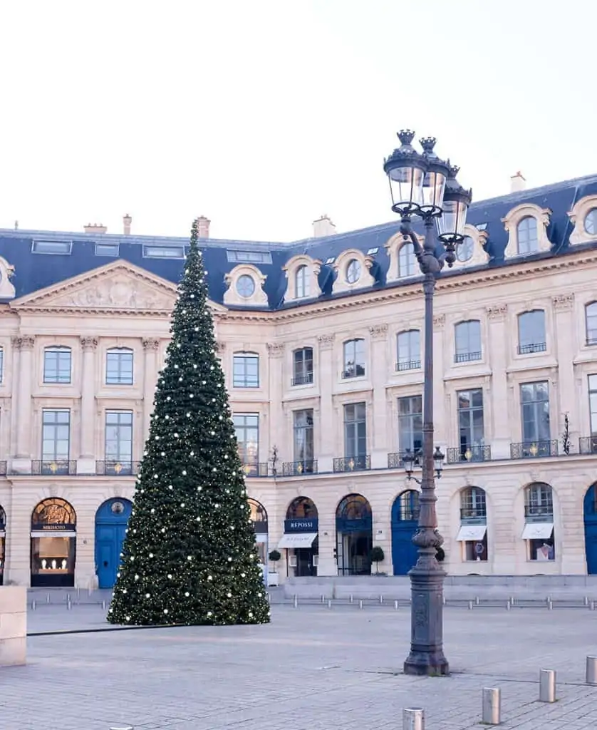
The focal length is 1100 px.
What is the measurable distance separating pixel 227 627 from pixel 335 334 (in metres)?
29.1

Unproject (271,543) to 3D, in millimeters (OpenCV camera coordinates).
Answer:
(-1306, 8500, 52625)

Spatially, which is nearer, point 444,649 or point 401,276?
point 444,649

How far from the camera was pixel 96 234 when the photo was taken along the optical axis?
55562 mm

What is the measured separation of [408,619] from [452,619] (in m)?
1.11

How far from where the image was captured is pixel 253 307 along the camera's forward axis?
54.3m

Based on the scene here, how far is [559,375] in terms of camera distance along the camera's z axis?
148ft

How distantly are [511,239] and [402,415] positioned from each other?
363 inches

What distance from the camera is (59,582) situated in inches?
1992

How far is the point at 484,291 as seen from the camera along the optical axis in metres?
47.8

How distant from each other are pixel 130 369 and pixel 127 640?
32.4 m

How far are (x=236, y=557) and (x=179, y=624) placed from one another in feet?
6.45

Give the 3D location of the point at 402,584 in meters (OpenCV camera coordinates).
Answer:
(3.48, 7.30, 36.81)

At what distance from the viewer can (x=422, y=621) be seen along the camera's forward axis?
14.8 metres

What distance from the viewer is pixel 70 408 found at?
5203cm

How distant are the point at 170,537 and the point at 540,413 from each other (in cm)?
2463

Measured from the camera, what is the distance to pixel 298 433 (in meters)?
53.2

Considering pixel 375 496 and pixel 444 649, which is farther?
pixel 375 496

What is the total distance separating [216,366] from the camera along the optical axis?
2633cm

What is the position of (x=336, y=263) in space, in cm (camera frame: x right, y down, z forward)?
(182, -485, 5275)

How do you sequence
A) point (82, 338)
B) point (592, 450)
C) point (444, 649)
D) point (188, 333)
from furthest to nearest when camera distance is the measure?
point (82, 338) → point (592, 450) → point (188, 333) → point (444, 649)

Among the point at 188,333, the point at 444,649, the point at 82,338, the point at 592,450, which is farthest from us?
the point at 82,338

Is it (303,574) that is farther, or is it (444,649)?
(303,574)
